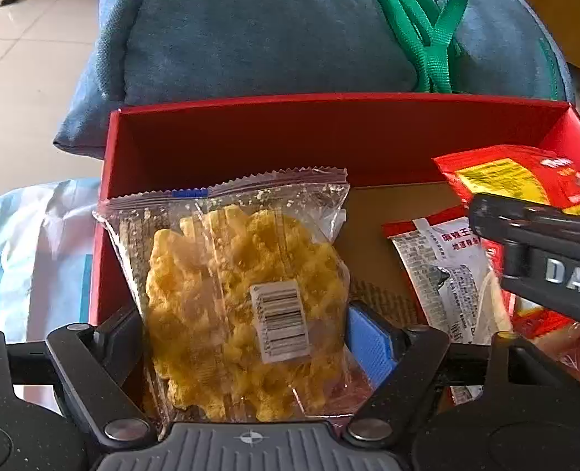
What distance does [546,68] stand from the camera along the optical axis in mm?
260

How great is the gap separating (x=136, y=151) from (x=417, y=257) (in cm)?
15.7

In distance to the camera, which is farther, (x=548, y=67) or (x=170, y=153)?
(x=548, y=67)

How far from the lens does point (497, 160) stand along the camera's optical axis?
0.171 metres

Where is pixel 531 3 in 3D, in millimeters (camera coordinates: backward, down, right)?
(-548, -391, 434)

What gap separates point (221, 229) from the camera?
0.133 metres

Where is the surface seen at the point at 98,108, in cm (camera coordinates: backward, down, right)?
(-19.4, -6.6, -10.0)

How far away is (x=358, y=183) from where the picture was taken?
0.245m

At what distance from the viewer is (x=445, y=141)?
0.745ft

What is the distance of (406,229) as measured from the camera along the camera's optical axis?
23.2cm

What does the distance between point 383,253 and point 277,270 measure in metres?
0.112

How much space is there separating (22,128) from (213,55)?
55.7 cm

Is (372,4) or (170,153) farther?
(372,4)

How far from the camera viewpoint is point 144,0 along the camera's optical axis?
0.176m

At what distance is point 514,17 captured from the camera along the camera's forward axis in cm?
27.3

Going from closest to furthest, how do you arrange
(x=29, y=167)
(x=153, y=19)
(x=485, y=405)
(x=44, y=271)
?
(x=485, y=405)
(x=153, y=19)
(x=44, y=271)
(x=29, y=167)

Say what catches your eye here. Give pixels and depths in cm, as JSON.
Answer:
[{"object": "red box", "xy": [335, 125], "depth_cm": 20.5}, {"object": "Trolli packet", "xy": [512, 175], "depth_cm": 16.3}]

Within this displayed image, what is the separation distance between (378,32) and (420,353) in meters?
0.211
